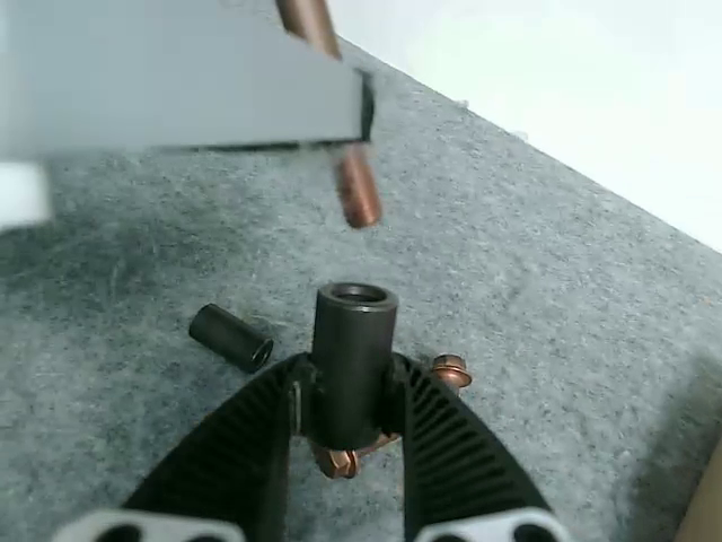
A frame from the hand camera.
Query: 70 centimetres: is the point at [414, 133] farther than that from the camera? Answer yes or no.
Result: no
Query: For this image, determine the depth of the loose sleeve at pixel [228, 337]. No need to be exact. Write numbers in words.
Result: twenty-two centimetres
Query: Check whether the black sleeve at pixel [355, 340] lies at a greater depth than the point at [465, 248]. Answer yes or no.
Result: no
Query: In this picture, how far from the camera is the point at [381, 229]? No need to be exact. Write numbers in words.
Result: thirty-two centimetres
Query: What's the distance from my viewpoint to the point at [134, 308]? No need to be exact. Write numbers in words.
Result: twenty-three centimetres
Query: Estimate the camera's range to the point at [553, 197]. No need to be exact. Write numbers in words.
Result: forty centimetres
